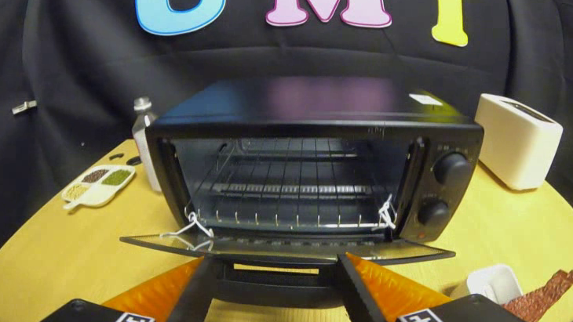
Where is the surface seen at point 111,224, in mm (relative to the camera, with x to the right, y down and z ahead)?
(-294, 125, 348)

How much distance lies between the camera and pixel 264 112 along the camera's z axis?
0.750ft

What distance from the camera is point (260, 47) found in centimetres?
61.9

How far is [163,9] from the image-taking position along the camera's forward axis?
1.751 ft

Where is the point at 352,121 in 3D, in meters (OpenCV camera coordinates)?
(0.054, -0.037, 0.203)

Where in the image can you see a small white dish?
(494, 280)

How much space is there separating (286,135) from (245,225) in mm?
165

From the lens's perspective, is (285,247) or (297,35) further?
(297,35)

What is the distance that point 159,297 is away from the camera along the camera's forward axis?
90 mm

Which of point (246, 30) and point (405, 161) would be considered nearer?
point (405, 161)

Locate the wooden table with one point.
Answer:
(39, 257)

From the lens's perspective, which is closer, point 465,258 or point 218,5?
point 465,258

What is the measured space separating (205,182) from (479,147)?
329 mm

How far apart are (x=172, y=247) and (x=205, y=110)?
21.9 cm

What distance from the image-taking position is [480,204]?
0.341 metres

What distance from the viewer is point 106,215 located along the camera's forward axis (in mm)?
367

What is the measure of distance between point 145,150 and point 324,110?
29.7 centimetres

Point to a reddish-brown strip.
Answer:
(541, 296)

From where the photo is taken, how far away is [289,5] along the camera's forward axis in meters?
0.558

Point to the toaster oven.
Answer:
(314, 171)

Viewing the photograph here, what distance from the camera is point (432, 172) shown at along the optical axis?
220mm
